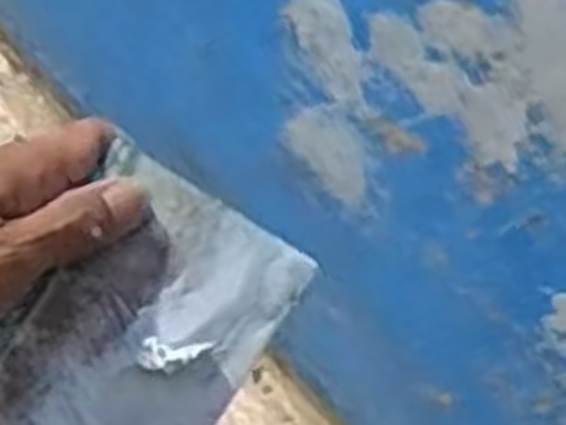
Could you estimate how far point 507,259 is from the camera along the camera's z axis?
587mm

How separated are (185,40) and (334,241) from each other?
0.500ft

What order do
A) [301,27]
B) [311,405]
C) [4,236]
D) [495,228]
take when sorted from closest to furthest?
[4,236]
[495,228]
[301,27]
[311,405]

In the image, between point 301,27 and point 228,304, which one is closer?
point 228,304

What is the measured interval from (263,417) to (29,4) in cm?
37.8

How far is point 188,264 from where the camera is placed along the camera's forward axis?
456mm

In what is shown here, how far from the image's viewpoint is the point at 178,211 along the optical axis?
1.508 ft

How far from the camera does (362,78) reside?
2.037 ft

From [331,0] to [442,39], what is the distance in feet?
0.272

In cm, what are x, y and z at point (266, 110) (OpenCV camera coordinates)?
(-1.0, -6.0, 71.4)

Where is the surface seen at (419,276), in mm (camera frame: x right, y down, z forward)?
(75, 35, 667)

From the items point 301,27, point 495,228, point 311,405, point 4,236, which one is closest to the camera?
point 4,236

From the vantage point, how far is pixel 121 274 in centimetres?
45.6

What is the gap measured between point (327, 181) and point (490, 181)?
0.147 meters

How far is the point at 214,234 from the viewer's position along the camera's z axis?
458 mm

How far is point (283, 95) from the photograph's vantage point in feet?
2.258

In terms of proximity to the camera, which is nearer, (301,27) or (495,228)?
(495,228)

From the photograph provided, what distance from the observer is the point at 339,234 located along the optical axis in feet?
2.365

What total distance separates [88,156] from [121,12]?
1.282ft

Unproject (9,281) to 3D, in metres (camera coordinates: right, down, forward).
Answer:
(-0.096, 0.024, 0.420)

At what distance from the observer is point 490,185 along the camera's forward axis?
57.1cm

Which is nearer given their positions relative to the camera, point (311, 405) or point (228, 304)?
point (228, 304)

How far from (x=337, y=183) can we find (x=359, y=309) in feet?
0.319
